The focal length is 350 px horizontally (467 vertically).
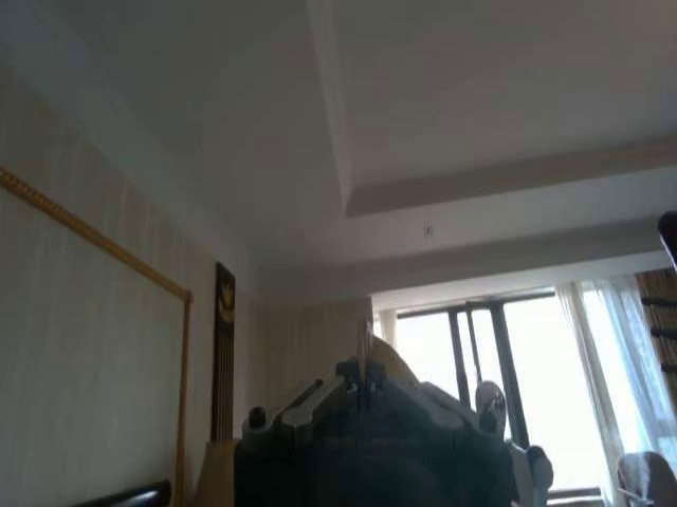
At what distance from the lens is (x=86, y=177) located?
4.779ft

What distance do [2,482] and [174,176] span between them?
52.97 inches

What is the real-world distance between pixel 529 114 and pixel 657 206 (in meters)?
1.96

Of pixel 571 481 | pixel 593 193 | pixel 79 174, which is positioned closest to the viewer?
pixel 79 174

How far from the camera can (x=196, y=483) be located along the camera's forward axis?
2051 mm

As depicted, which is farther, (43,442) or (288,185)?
(288,185)

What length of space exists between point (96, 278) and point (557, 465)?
4.71 meters

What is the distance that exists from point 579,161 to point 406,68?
1.68 meters

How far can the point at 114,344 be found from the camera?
152.8 centimetres

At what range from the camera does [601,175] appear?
2601mm

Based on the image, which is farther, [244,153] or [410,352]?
[410,352]

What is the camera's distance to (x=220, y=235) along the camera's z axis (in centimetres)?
266.4

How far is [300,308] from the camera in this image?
12.382ft

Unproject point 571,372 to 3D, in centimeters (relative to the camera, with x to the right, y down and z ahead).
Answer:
(287.6, 109.3, 431.1)

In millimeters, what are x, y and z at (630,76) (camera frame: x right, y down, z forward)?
(1686, -795, 2009)

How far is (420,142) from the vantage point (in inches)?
91.48

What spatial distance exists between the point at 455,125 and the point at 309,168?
964 mm

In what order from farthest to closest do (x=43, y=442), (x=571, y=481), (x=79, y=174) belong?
(x=571, y=481)
(x=79, y=174)
(x=43, y=442)

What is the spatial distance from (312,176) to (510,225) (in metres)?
1.98

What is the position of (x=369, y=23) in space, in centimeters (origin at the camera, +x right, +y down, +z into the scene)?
(12.1, -81.7, 160.0)

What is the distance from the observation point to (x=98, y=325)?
4.760 ft

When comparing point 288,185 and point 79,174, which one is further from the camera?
point 288,185

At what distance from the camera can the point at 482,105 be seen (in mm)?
2094
